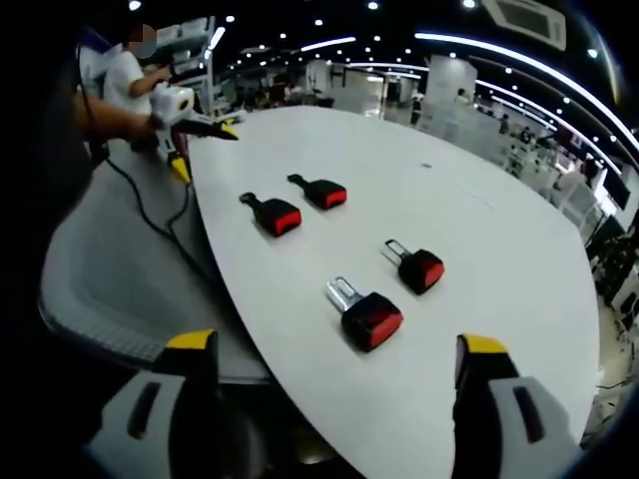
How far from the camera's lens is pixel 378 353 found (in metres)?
0.184

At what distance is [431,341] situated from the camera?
0.191m

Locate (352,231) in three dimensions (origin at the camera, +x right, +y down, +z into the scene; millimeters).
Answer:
(40, -20, 318)

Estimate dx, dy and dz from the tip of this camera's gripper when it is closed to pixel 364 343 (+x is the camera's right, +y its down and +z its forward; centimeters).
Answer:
(3.1, 3.0, 5.3)

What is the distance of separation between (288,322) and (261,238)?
142 millimetres

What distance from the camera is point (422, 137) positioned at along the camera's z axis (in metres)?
0.927

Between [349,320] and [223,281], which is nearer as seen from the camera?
[349,320]

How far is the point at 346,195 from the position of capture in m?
0.397

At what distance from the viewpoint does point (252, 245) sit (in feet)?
0.938

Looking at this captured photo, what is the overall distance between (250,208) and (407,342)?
0.322 m

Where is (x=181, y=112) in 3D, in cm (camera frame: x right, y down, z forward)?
(-26.9, -24.4, 26.4)

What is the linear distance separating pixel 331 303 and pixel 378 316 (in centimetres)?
5.8

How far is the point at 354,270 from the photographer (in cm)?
26.2

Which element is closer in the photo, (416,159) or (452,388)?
(452,388)

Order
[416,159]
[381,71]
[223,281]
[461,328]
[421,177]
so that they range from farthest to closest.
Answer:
[381,71], [416,159], [421,177], [223,281], [461,328]

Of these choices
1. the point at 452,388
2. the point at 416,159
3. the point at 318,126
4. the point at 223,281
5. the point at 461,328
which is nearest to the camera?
the point at 452,388

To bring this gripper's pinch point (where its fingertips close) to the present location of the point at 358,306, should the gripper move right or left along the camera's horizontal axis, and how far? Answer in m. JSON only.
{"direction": "right", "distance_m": 0.027}

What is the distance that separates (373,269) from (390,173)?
1.090 feet

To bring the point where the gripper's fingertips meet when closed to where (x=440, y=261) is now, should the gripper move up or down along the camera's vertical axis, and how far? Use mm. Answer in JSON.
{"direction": "up", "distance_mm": 39}

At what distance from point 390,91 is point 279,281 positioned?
5.465 meters

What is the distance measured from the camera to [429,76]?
327.7 centimetres

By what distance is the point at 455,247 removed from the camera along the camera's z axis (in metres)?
0.301

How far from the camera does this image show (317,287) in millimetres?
241

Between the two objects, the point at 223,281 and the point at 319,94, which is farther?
the point at 319,94

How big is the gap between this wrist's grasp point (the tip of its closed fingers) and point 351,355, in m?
0.076

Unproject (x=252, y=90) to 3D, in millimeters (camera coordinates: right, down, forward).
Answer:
(-1845, -3818, 3979)

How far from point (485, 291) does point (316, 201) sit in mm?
311
